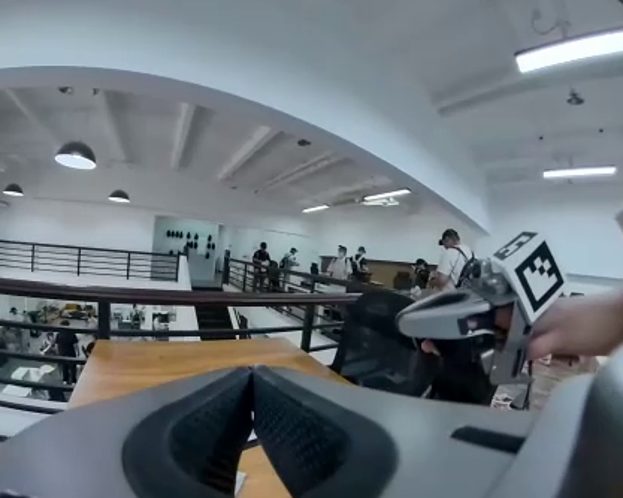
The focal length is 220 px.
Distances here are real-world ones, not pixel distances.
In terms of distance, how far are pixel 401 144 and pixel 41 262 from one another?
7701 millimetres

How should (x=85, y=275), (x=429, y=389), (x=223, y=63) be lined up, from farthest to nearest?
(x=85, y=275) → (x=223, y=63) → (x=429, y=389)

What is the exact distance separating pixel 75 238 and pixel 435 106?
796.7cm

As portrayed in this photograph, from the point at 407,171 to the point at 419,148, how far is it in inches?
22.03

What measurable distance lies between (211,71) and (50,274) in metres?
6.365

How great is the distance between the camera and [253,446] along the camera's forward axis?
0.444m

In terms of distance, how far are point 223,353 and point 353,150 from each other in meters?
1.834

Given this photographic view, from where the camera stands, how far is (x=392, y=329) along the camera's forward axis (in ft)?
2.928

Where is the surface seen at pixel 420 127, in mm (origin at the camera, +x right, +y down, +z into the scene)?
(1449, -1523, 2717)

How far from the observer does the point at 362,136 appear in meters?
1.915

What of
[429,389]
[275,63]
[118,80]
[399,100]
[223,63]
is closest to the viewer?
[429,389]

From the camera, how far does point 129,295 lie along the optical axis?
2.828 ft

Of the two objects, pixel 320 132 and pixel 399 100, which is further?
pixel 399 100

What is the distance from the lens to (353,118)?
6.132 feet

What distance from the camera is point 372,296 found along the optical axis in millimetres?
1019

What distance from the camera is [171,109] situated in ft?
10.305

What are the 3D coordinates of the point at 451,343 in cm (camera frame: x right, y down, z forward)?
(16.9, 10.6, 24.5)

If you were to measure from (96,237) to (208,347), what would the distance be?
588.0 centimetres

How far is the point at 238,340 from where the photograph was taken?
3.667ft

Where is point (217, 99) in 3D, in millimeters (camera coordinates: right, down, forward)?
(-537, -957, 1186)

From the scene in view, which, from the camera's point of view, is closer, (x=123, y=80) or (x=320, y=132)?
(x=123, y=80)

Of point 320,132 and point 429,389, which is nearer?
point 429,389

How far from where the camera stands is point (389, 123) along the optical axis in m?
2.247
